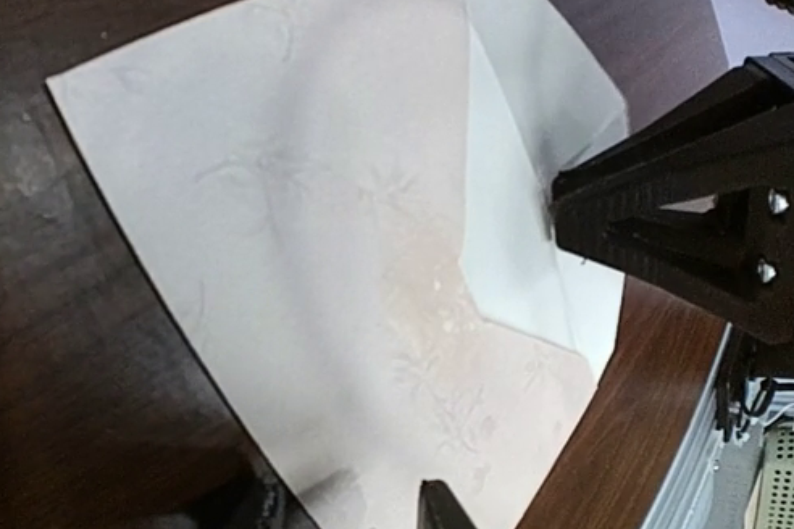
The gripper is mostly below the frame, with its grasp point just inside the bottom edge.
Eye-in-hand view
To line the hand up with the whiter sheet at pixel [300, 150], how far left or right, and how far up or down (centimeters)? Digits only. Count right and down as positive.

-1.0, -5.6

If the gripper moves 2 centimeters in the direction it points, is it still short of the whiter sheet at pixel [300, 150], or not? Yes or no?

yes

